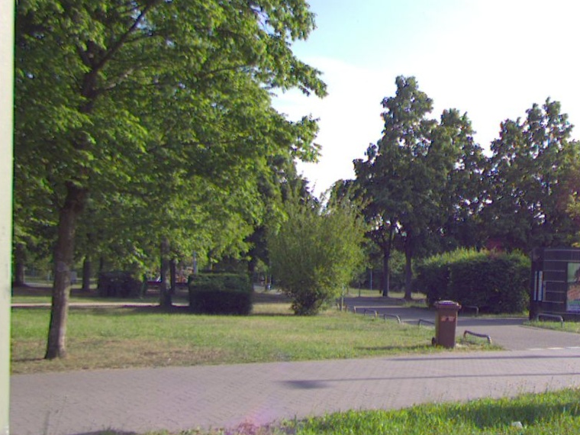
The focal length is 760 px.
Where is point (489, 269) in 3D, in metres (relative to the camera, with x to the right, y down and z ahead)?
(8.41, 2.06, 31.16)

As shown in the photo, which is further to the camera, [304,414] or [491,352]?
[491,352]

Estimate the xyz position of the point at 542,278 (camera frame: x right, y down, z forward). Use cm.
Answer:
(946, 217, 2739)

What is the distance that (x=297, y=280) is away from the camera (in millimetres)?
29747

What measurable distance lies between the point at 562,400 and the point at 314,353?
493cm

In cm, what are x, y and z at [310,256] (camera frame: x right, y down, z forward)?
(87, 149, 2982)

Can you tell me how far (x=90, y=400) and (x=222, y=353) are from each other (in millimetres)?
4609

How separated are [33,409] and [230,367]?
3614 millimetres

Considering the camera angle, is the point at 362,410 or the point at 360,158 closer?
the point at 362,410

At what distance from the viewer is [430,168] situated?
149 ft

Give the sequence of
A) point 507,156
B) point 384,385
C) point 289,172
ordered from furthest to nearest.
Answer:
1. point 507,156
2. point 289,172
3. point 384,385

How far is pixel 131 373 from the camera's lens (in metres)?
9.83

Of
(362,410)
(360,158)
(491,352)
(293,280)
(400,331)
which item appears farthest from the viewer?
(360,158)

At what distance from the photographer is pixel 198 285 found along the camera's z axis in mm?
27618

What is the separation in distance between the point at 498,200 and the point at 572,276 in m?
23.7

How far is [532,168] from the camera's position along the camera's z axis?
48360 millimetres

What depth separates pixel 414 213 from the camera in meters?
47.2

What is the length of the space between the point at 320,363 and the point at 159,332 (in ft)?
21.4

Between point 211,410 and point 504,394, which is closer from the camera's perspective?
point 211,410

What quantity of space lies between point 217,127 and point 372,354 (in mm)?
4583

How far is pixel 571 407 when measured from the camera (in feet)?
25.7

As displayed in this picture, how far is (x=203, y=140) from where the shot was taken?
13111mm

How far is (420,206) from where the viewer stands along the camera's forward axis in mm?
45357
